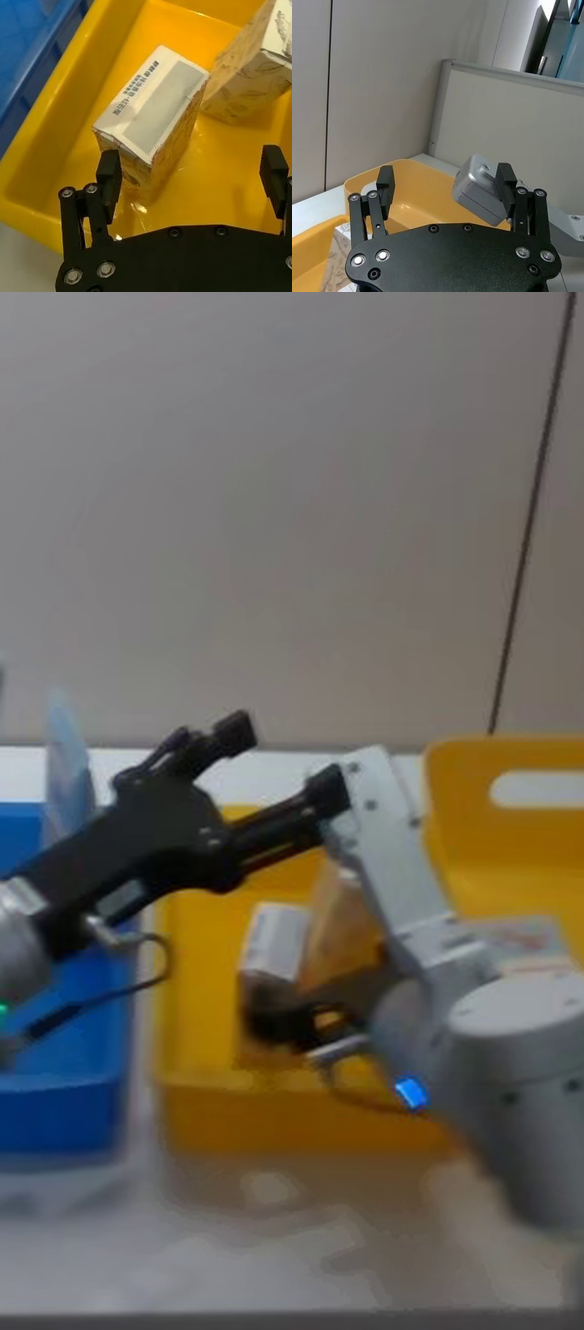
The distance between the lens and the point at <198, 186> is 26 centimeters.
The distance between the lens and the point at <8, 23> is 31 centimeters.
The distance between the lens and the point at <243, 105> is 23 centimeters.
